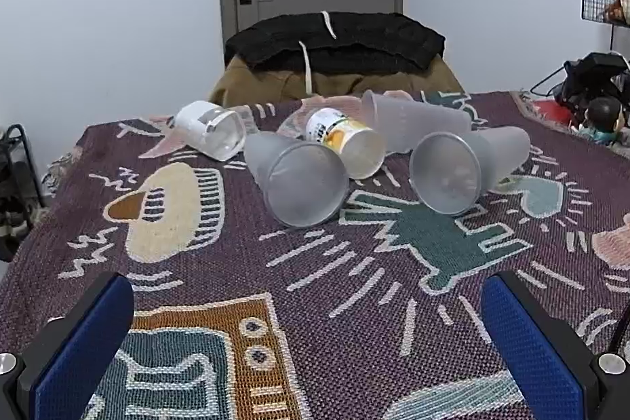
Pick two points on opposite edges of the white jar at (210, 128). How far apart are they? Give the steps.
True span ≈ 6.7 cm
Edge pixels: (199, 150), (221, 107)
Span in pixels = √((221 − 199)² + (150 − 107)²) = 48 px
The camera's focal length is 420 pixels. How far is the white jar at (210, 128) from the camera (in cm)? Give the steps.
Depth = focal length × true span ÷ span in pixels = 420 × 6.7 ÷ 48 = 58.6 cm
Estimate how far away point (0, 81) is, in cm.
157.7
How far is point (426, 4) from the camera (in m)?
1.76
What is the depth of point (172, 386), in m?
0.23
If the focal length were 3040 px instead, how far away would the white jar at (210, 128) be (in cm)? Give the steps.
Depth = focal length × true span ÷ span in pixels = 3040 × 6.7 ÷ 48 = 424.3 cm
